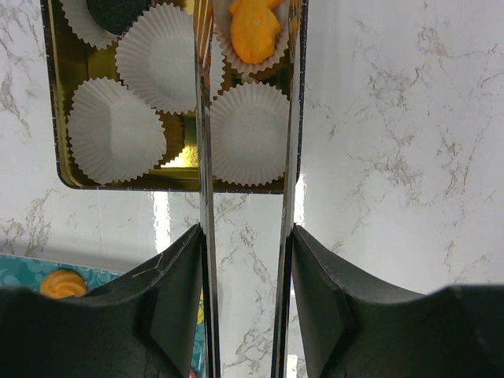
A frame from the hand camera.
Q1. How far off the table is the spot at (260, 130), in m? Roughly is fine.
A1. Its height is 0.03 metres.

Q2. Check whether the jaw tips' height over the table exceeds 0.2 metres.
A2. no

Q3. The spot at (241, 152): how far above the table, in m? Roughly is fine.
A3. It's 0.03 metres up.

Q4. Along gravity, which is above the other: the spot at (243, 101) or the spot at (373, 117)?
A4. It's the spot at (243, 101).

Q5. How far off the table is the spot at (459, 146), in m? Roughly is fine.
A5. Its height is 0.00 metres.

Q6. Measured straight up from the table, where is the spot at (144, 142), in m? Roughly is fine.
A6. It's 0.03 metres up.

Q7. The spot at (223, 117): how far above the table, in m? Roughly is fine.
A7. It's 0.03 metres up.

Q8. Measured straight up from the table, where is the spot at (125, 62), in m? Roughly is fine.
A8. It's 0.03 metres up.

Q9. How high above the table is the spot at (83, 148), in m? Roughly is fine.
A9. It's 0.04 metres up.

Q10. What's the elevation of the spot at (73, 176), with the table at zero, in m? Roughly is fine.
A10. Its height is 0.05 metres.

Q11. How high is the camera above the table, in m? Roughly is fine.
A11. The camera is at 0.26 metres.

